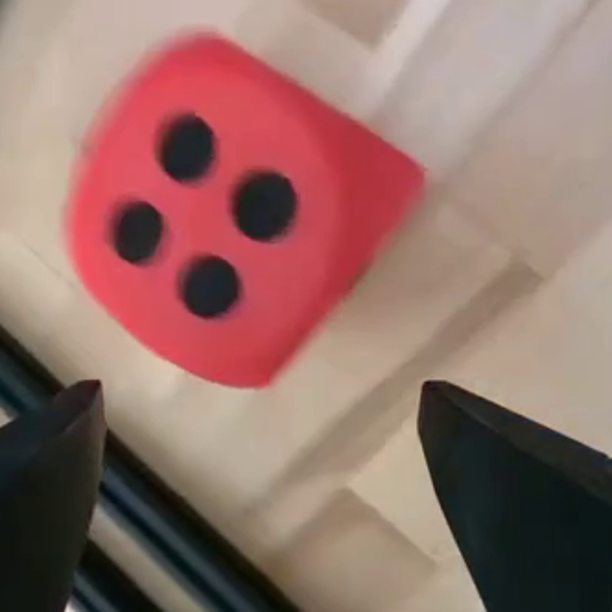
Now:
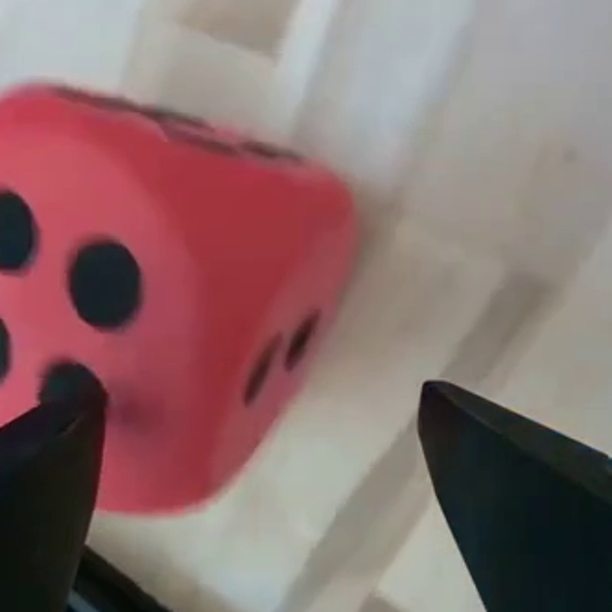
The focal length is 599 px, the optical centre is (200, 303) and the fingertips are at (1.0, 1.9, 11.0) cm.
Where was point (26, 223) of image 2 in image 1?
[208, 147]
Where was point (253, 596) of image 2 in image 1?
[248, 477]
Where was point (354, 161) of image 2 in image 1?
[418, 147]
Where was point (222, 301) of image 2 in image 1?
[351, 238]
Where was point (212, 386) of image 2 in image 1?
[319, 300]
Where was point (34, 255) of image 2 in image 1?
[208, 172]
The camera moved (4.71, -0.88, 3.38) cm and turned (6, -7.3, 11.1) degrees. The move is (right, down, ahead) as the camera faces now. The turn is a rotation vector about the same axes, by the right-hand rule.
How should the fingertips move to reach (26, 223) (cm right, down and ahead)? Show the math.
Match in image 1: (208, 147)
Lens distortion: small
Corrected for the turn = (208, 147) rotated by (-6, 7.3, -11.1) degrees = (260, 205)
Shift in x = 260 − 26 = 234 px
Pixels from centre = 260 − 200 = 60 px
Depth = (focal length × move right − pixels from centre × move ahead) ÷ shift = (599 × 4.71 − 60 × 3.38) ÷ 234 = (2821.29 − 202.8) ÷ 234 = 2618.49 ÷ 234 = 11.2 cm
Right of the camera = (x − centre x) × depth ÷ focal length = (26 − 200) × 11.2 ÷ 599 = -3.3 cm
Down from the camera = (y − centre y) × depth ÷ focal length = (223 − 303) × 11.2 ÷ 599 = -1.5 cm
From the fingertips = (right, down, depth) − fingertips = (-3.3, -1.5, 11.2) − (1.0, 1.9, 11.0) = (-4.3, -3.4, 0.2) cm
Between the fingers? no
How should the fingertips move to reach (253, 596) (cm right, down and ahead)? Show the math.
Match in image 1: (248, 477)
Lens distortion: small
Corrected for the turn = (248, 477) rotated by (-6, 7.3, -11.1) degrees = (370, 531)
Shift in x = 370 − 253 = 117 px
Pixels from centre = 370 − 200 = 170 px
Depth = (focal length × move right − pixels from centre × move ahead) ÷ shift = (599 × 4.71 − 170 × 3.38) ÷ 117 = (2821.29 − 574.6) ÷ 117 = 2246.69 ÷ 117 = 19.2 cm
Right of the camera = (x − centre x) × depth ÷ focal length = (253 − 200) × 19.2 ÷ 599 = 1.7 cm
Down from the camera = (y − centre y) × depth ÷ focal length = (596 − 303) × 19.2 ÷ 599 = 9.4 cm
From the fingertips = (right, down, depth) − fingertips = (1.7, 9.4, 19.2) − (1.0, 1.9, 11.0) = (0.7, 7.5, 8.2) cm
Between the fingers? no
